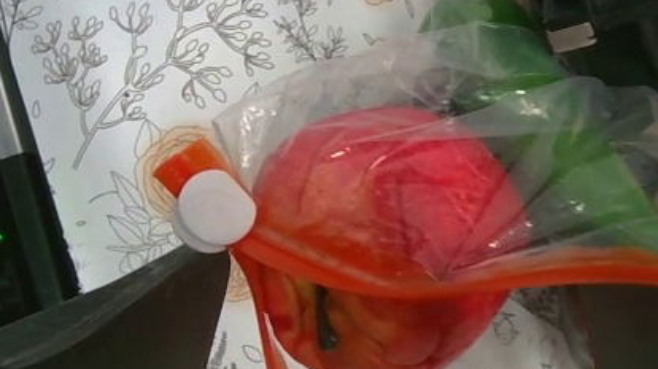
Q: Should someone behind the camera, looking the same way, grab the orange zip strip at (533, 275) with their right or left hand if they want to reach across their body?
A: left
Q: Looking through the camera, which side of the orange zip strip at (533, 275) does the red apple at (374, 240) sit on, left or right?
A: left
